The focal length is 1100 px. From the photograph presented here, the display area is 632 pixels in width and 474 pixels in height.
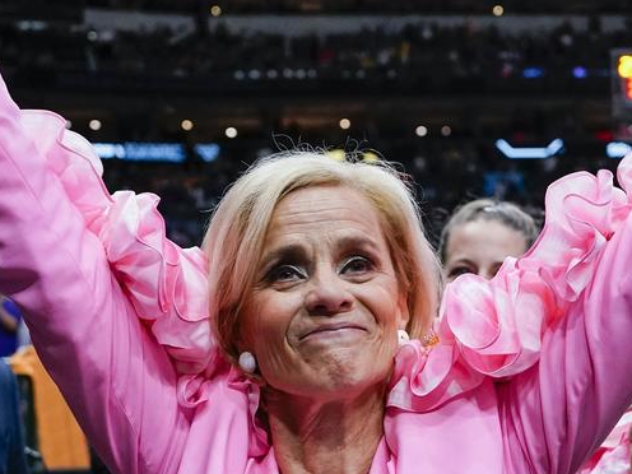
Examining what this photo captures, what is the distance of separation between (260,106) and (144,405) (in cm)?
2685

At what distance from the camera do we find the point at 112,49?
26.6 meters

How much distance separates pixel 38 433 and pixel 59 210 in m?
5.80

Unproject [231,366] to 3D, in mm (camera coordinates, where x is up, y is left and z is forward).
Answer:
(-180, 117, 1529)

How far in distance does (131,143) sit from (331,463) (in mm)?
25896

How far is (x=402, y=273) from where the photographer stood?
61.6 inches

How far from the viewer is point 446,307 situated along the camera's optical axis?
56.1 inches

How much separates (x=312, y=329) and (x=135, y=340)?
0.23 m

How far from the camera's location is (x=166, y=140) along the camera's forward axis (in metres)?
27.8

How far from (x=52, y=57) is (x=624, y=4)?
1465 centimetres

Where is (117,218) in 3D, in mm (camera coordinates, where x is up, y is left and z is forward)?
(23, 252, 1409)

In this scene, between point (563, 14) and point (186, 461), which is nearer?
point (186, 461)

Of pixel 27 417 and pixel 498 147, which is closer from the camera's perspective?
pixel 27 417

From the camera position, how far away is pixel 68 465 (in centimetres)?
681

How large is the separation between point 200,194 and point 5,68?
5826mm

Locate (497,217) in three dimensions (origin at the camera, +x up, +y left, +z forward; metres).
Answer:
(0.05, -0.45, 2.67)

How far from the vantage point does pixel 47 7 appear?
87.8 feet

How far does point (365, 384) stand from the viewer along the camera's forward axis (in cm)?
141

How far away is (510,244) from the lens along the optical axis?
2.63 meters

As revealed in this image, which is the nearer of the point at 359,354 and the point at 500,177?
the point at 359,354

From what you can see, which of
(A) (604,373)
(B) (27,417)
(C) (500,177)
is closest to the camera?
(A) (604,373)

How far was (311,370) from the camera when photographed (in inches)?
54.7

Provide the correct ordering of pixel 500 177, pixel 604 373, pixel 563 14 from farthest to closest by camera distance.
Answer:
1. pixel 563 14
2. pixel 500 177
3. pixel 604 373
